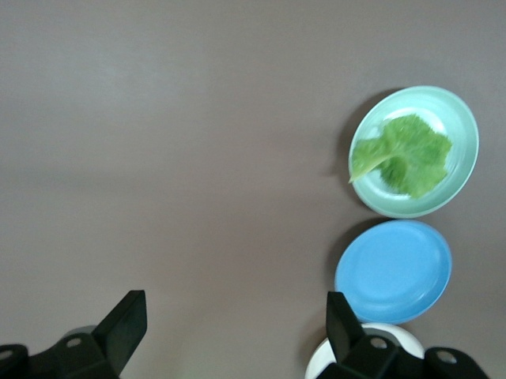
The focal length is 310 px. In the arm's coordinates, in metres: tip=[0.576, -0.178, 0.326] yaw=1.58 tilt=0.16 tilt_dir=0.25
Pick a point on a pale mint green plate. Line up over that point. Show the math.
Pale mint green plate: at (439, 106)
Spot straight below the gripper: (240, 182)
Error right in the picture ≈ 0.301 m
Error up in the picture ≈ 0.110 m
Picture right, in the arm's axes = (cos(yaw), sin(yaw)) = (cos(1.58), sin(1.58)) = (-0.009, 1.000)
Picture up, in the arm's axes = (-sin(yaw), cos(yaw)) = (-1.000, -0.009)
Move = error right · picture right + error up · picture up = 0.301 · (-0.009, 1.000) + 0.110 · (-1.000, -0.009) = (-0.113, 0.300) m
New position = tip + move = (0.576, -0.178) + (-0.113, 0.300) = (0.463, 0.122) m
Distance to move = √((-0.113)² + 0.300²) = 0.321 m
Lined up already (within 0.02 m)? 0.321 ≥ 0.02, so no
